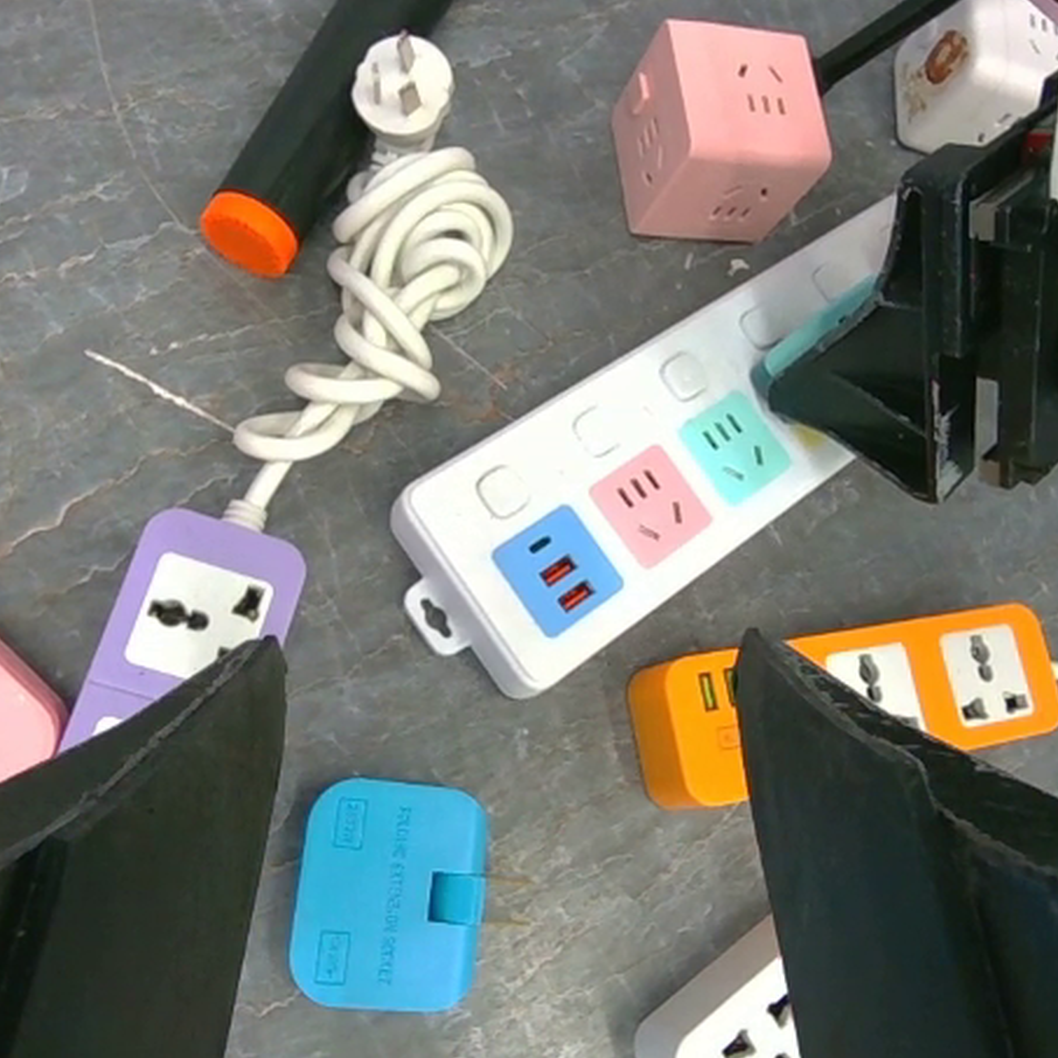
If the image were mirrored left-to-right, which side would the free teal socket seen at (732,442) be on relative to the blue plug adapter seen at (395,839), right or left?
Answer: left
Sweeping sideways from the photo's centre, which direction gets you to the free teal socket before you hit the edge, left or right?
Answer: right
False or true: from the camera, it is false that the blue plug adapter is right of the white power strip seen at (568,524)?
Answer: true
